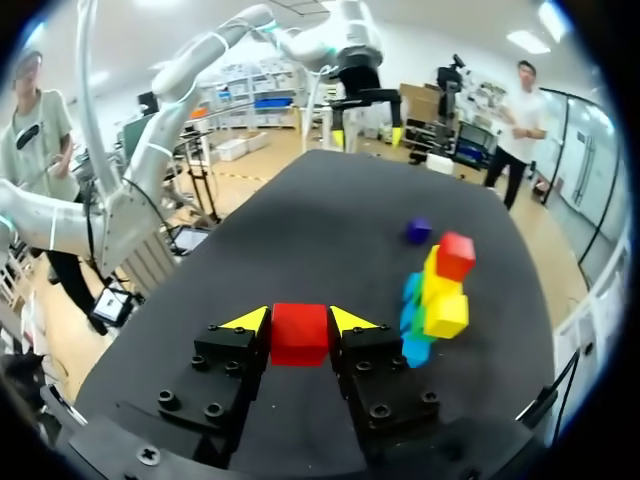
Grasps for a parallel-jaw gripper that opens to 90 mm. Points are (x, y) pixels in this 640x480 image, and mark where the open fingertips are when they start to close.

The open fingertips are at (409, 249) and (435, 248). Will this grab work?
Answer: No

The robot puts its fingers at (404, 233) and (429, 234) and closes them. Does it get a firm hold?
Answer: Yes

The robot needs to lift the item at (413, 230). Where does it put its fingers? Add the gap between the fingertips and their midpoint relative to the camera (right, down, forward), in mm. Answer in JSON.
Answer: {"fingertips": [[407, 220], [428, 248]], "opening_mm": 76, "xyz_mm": [193, 0, 334]}

